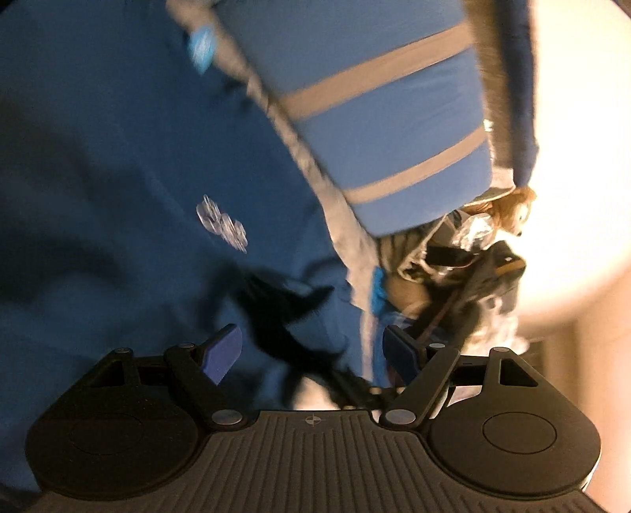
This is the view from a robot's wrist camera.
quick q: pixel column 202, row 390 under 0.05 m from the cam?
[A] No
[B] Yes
A
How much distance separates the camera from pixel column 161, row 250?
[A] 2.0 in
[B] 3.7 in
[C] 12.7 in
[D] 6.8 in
D
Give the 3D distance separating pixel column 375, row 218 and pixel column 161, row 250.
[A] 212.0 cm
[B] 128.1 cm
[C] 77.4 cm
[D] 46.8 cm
D
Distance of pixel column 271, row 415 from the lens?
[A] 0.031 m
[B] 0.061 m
B
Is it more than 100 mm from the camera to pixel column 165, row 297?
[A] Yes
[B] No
A
